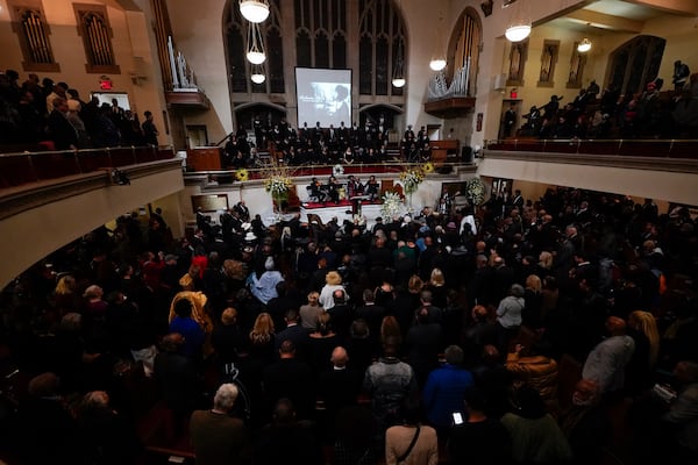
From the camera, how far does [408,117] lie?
16625mm

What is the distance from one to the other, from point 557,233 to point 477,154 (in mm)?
7070

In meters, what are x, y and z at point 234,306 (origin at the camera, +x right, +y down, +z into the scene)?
(-1.45, 0.94, 4.12)

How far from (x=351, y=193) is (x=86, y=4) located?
9585mm

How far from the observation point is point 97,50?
32.2 feet

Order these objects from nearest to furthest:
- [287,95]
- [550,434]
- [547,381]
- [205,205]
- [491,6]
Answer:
[550,434] → [547,381] → [205,205] → [491,6] → [287,95]

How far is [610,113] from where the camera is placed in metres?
8.59

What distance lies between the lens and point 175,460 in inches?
118

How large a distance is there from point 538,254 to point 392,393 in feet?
18.6

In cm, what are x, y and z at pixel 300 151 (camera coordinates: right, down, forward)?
(-187, -314, 1261)

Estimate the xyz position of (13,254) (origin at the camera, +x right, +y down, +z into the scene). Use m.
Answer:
(-3.41, 0.22, 3.30)

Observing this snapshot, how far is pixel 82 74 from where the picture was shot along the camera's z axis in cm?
988

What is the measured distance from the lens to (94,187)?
491 cm

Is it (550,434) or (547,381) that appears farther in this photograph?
(547,381)

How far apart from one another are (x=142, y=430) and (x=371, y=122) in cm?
1398

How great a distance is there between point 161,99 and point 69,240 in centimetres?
754

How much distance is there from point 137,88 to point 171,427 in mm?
10062

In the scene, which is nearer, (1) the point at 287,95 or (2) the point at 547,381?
(2) the point at 547,381

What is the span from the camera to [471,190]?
1325cm

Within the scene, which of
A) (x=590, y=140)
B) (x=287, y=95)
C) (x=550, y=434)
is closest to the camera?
(x=550, y=434)

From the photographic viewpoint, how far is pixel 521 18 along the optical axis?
11117 millimetres

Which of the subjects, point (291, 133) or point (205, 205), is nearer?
point (205, 205)

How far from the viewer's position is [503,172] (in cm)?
1236
